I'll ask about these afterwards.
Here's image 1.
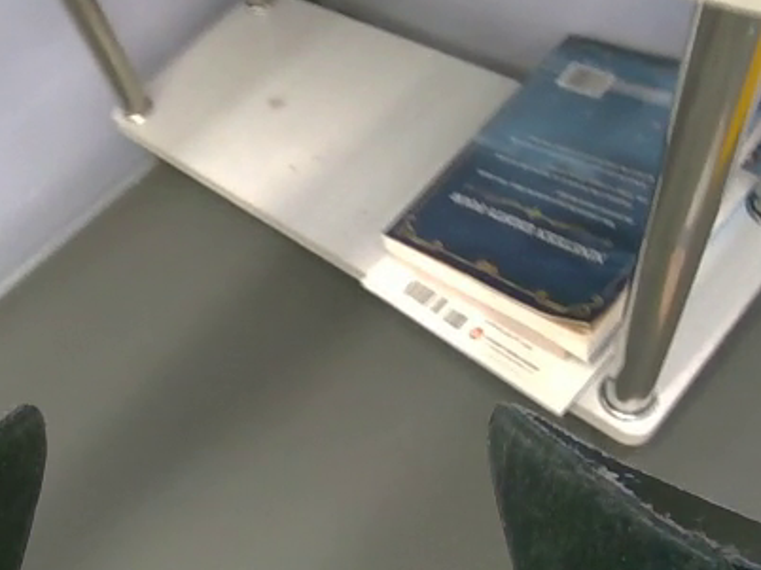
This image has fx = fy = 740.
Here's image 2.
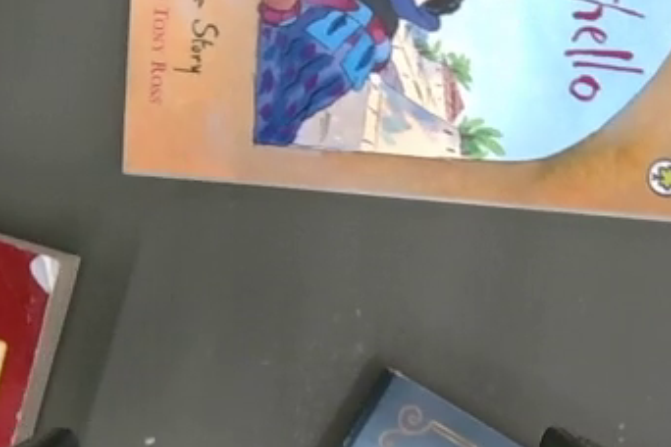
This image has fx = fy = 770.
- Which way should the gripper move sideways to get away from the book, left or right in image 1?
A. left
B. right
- A. left
